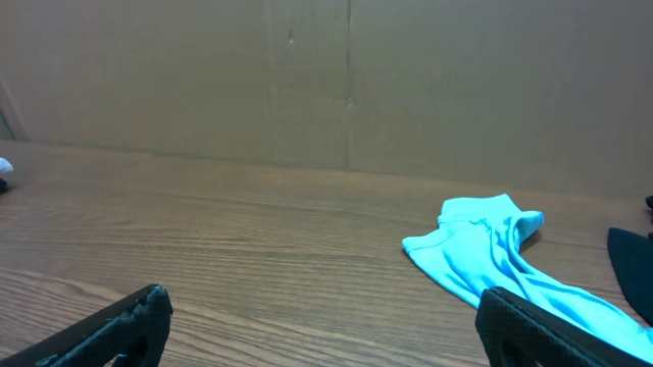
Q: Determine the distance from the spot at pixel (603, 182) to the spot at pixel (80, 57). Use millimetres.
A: Approximately 1009 millimetres.
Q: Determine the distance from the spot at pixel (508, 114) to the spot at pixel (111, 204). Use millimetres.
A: Approximately 657 millimetres.
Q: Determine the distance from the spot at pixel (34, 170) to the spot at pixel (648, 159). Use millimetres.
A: Approximately 1089 millimetres.
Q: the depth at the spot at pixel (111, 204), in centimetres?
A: Approximately 52.9 centimetres.
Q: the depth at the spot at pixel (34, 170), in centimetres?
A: Approximately 65.1 centimetres.
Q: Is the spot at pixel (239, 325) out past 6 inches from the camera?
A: Yep.
